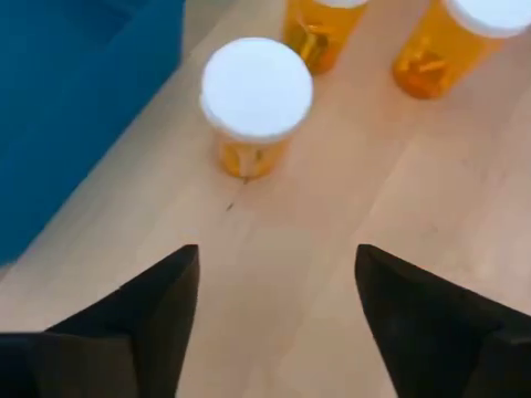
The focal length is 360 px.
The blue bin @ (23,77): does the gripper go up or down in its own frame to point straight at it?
up
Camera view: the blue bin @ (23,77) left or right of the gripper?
left
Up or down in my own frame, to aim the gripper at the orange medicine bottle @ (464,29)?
up
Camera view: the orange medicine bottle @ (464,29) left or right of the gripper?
right
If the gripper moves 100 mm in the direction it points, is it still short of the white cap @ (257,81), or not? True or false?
false
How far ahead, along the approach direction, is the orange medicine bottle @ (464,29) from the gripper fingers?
approx. 10.6 cm
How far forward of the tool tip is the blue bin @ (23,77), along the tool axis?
approx. 13.4 cm
